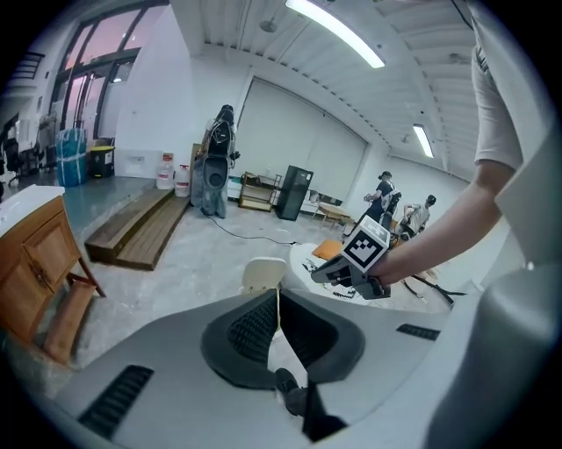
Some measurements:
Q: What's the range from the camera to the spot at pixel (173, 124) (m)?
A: 1.61 metres
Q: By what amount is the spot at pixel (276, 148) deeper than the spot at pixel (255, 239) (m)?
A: 0.87 metres
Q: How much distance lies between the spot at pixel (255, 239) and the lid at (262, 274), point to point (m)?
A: 1.20 metres
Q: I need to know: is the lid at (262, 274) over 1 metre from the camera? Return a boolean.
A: false
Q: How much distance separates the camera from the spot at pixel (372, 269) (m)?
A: 0.21 metres
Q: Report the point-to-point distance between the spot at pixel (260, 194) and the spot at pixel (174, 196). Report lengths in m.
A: 1.66 metres
